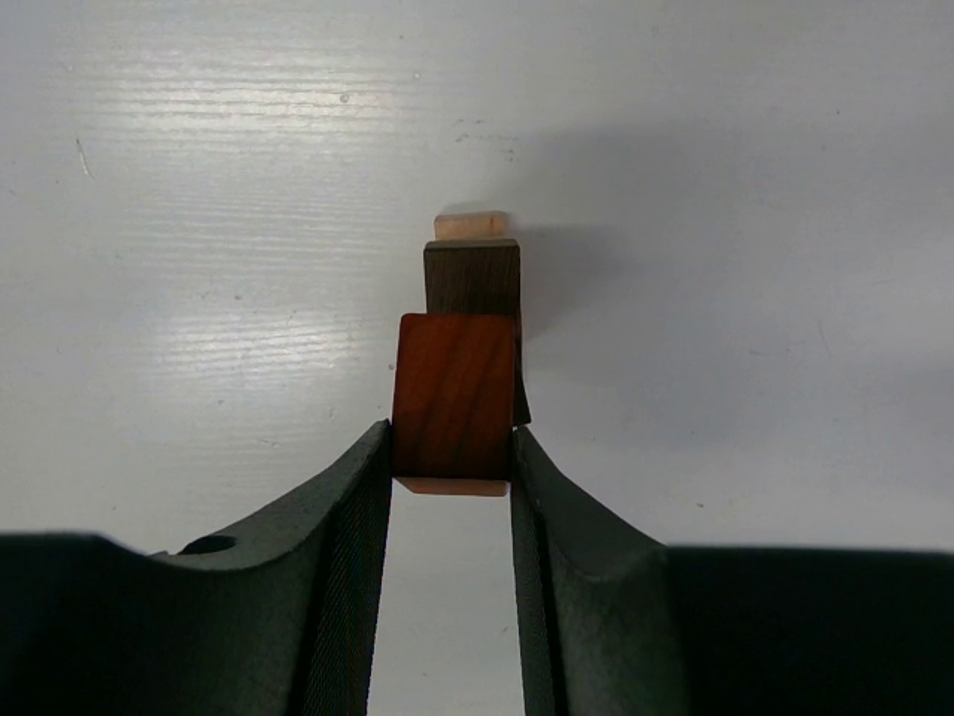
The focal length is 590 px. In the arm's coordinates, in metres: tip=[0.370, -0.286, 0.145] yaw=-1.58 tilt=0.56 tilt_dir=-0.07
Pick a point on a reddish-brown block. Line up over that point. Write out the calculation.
Reddish-brown block: pixel (455, 393)
Going straight down, the gripper lands at: (451, 431)
Gap right in the picture ~ 0.001 m
Gap up in the picture ~ 0.010 m
Picture right, in the arm's axes = (cos(yaw), sin(yaw)) = (cos(-1.58), sin(-1.58)) = (-0.009, -1.000)
Picture up, in the arm's axes = (-sin(yaw), cos(yaw)) = (1.000, -0.009)
Move = gap right * picture right + gap up * picture up = 0.001 * (-0.009, -1.000) + 0.010 * (1.000, -0.009) = (0.010, -0.001) m
Goal = tip + move = (0.370, -0.286) + (0.010, -0.001) = (0.380, -0.287) m
Distance to move = sqrt(0.010**2 + (-0.001)**2) = 0.010 m
Lined up before moving (within 0.02 m)? 0.010 < 0.02, so yes
